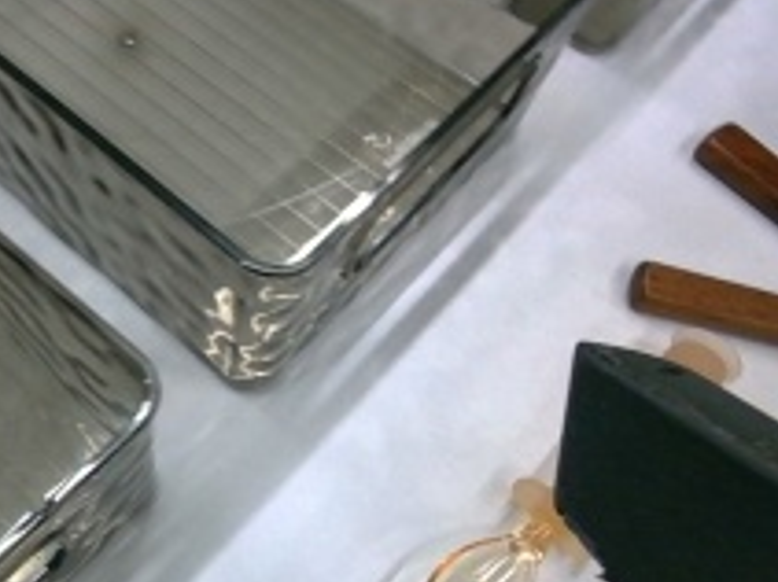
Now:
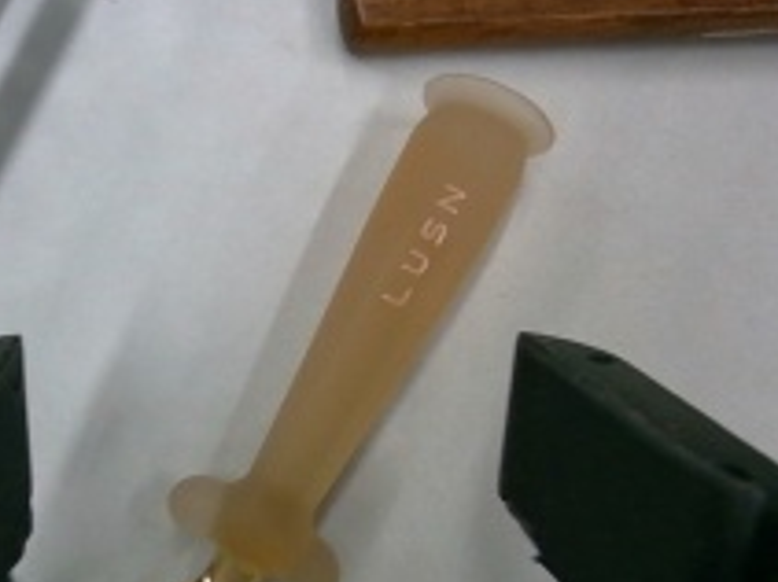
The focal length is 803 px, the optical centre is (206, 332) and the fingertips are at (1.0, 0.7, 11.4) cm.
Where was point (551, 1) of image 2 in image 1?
[745, 311]
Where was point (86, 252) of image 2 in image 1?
[478, 360]
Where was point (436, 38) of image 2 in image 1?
[682, 314]
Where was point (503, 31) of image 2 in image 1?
[718, 319]
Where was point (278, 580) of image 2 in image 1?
[561, 545]
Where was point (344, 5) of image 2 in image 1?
[634, 284]
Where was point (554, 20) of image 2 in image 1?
[746, 320]
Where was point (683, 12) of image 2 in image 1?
out of view
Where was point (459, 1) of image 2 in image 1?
[698, 298]
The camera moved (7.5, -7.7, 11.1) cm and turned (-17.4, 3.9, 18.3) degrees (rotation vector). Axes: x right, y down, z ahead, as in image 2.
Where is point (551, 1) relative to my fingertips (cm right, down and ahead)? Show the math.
Match in image 1: (745, 311)
Lens distortion: small
Corrected for the turn = (745, 311) rotated by (17.4, -3.9, -18.3) degrees = (638, -105)
Parallax in y = -105 - 1 = -106 px
Pixels from centre = -105 - 332 = -437 px
Depth = (focal length × move down - pixels from centre × move ahead) / parallax = (803 × (-7.7) - (-437) × 11.1) / (-106) = (-6183.1 - (-4850.7)) / (-106) = -1332.4 / (-106) = 12.6 cm
Right of the camera = (x - centre x) × depth / focal length = (551 - 206) × 12.6 / 803 = 5.4 cm
Down from the camera = (y - centre y) × depth / focal length = (1 - 332) × 12.6 / 803 = -5.2 cm
From the fingertips = (right, down, depth) - fingertips = (5.4, -5.2, 12.6) - (1.0, 0.7, 11.4) = (4.4, -5.9, 1.2) cm
Between the fingers? no
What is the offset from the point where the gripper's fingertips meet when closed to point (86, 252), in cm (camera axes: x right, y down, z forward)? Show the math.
Match in image 1: (478, 360)
Lens distortion: small
Corrected for the turn = (478, 360) rotated by (17.4, -3.9, -18.3) degrees = (387, 34)
Parallax in x = 387 - 86 = 301 px
Pixels from centre = 387 - 206 = 181 px
Depth = (focal length × move right - pixels from centre × move ahead) / parallax = (803 × 7.5 - 181 × 11.1) / 301 = (6022.5 - 2009.1) / 301 = 4013.4 / 301 = 13.3 cm
Right of the camera = (x - centre x) × depth / focal length = (86 - 206) × 13.3 / 803 = -2.0 cm
Down from the camera = (y - centre y) × depth / focal length = (252 - 332) × 13.3 / 803 = -1.3 cm
From the fingertips = (right, down, depth) - fingertips = (-2.0, -1.3, 13.3) - (1.0, 0.7, 11.4) = (-3.0, -2.0, 1.9) cm
Between the fingers? no
